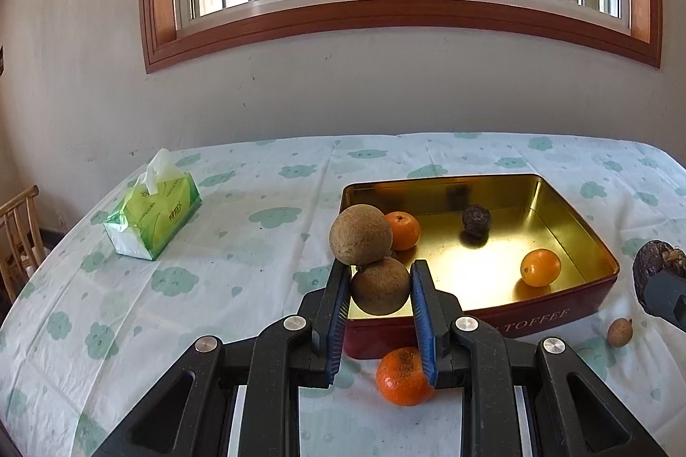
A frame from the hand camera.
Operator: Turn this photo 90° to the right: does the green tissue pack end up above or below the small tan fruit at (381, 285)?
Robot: above
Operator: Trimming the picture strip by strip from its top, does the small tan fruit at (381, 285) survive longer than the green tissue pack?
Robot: yes
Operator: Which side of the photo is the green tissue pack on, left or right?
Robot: left
